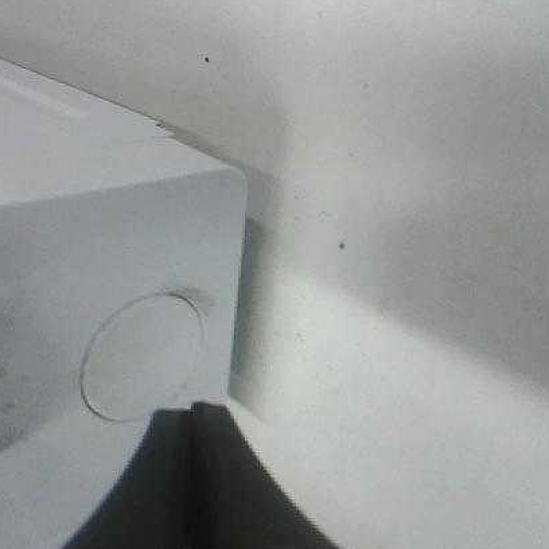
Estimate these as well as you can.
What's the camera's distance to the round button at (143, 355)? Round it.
16 cm

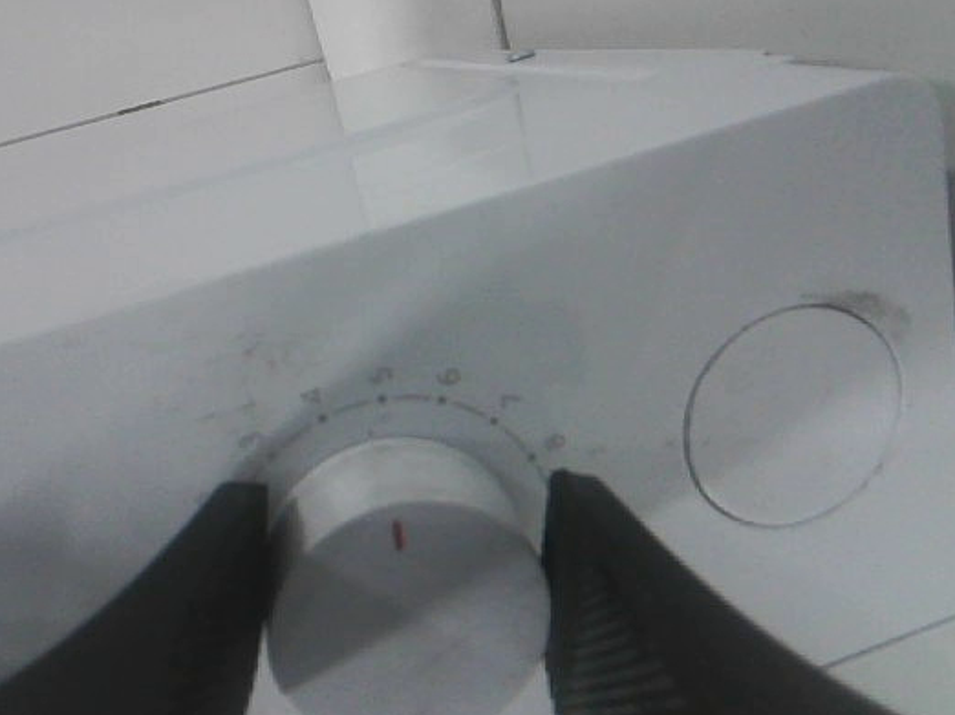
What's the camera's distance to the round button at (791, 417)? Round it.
14 cm

